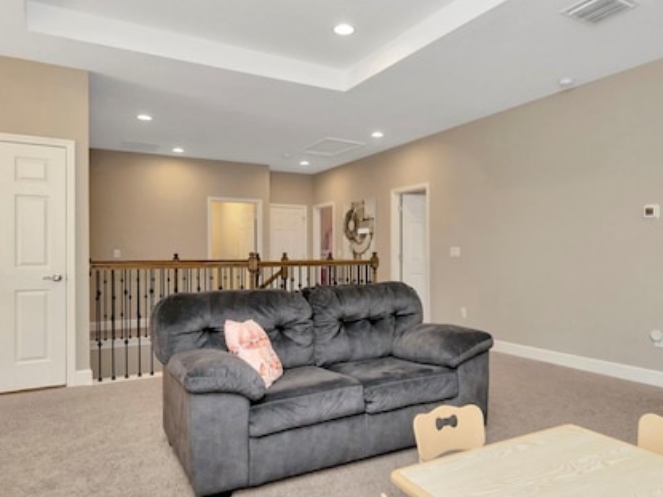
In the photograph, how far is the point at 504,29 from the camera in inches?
142

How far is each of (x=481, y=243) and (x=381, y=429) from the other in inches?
148

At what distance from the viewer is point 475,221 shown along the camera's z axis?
6123 millimetres

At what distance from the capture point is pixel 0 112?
428 centimetres

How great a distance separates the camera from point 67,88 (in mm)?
4509

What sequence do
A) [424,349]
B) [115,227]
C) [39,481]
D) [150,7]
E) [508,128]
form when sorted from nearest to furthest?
[39,481]
[424,349]
[150,7]
[508,128]
[115,227]

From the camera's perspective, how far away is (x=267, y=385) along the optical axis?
2682mm

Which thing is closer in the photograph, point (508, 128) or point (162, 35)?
point (162, 35)

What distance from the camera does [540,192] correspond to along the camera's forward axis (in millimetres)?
5239

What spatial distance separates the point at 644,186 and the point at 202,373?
4014mm

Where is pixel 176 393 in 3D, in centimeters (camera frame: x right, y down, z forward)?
(-81, 76, 265)

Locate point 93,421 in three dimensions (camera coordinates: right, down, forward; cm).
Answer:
(-164, 120, 353)

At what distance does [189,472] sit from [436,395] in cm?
143

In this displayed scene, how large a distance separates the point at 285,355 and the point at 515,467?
1.86 meters

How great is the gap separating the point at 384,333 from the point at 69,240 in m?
2.88

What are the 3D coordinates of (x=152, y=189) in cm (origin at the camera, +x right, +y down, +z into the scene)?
(-286, -94, 829)

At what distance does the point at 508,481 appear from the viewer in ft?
4.53

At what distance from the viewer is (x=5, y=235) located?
4.26m

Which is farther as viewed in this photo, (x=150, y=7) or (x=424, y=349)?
(x=150, y=7)

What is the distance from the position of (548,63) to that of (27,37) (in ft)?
13.5

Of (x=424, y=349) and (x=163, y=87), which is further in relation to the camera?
(x=163, y=87)

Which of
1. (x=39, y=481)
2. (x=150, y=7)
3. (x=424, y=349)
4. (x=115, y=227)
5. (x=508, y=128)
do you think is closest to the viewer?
(x=39, y=481)

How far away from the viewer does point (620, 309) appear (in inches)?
174
